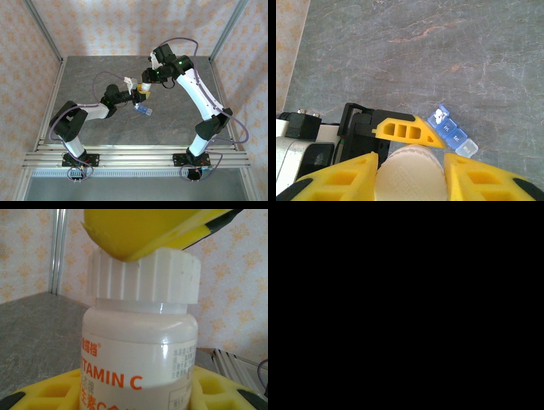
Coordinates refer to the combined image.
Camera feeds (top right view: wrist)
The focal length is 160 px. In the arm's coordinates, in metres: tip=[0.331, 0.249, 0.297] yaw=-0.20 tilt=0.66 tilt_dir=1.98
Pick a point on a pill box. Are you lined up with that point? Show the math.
Pill box: at (457, 137)
Going straight down, the gripper lands at: (412, 160)
Gap right in the image ≈ -0.012 m, ignoring height (the point only appears right of the landing spot because of the viewpoint)
Gap up in the image ≈ -0.025 m, ignoring height (the point only appears above the landing spot because of the viewpoint)
Image right, in the arm's axes = (cos(yaw), sin(yaw)) = (cos(-0.20), sin(-0.20)) = (0.980, -0.199)
Image up, in the arm's axes = (-sin(yaw), cos(yaw)) = (0.199, 0.980)
Move = gap right · image right + gap up · image up = -0.012 · (0.980, -0.199) + (-0.025) · (0.199, 0.980) = (-0.017, -0.022) m
Goal = tip + move = (0.331, 0.249) + (-0.017, -0.022) = (0.314, 0.227) m
Distance to move = √((-0.017)² + (-0.022)²) = 0.028 m
Lined up (within 0.02 m)? 0.028 ≥ 0.02, so no
